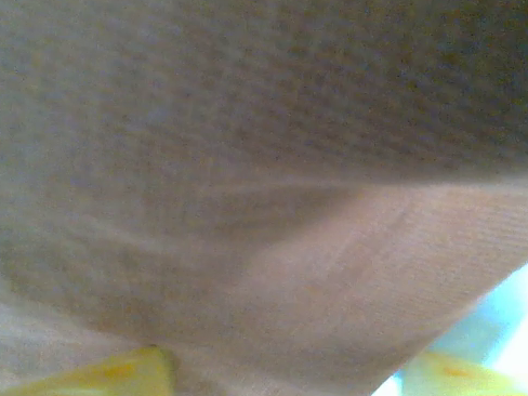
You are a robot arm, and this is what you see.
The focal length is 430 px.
What's the depth to the cloth at (266, 165)?
Options: 61 millimetres | 14 millimetres | 7 millimetres | 30 millimetres
61 millimetres
How much up-down offset separates the cloth at (266, 165) from the TCP's approach line in the tool frame?
Options: up by 51 millimetres | down by 51 millimetres
up by 51 millimetres
